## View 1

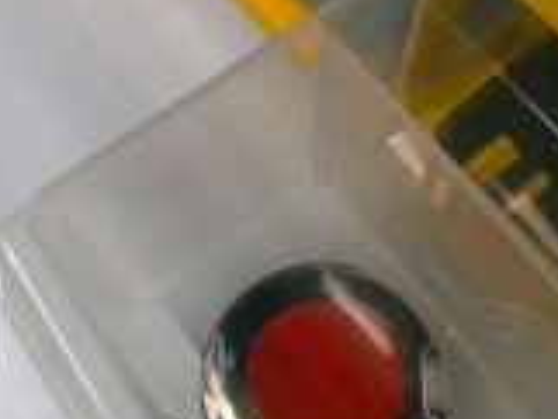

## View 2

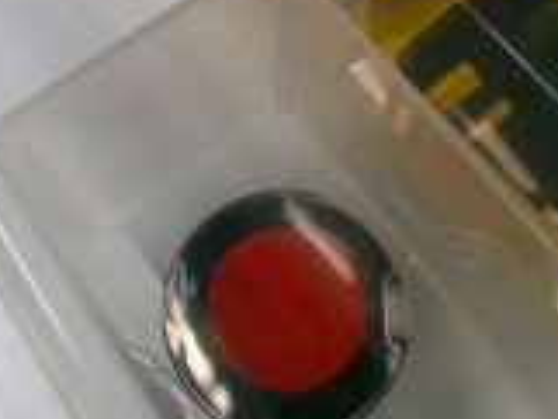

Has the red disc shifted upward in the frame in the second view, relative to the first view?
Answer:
yes
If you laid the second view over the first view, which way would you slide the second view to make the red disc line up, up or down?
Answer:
down
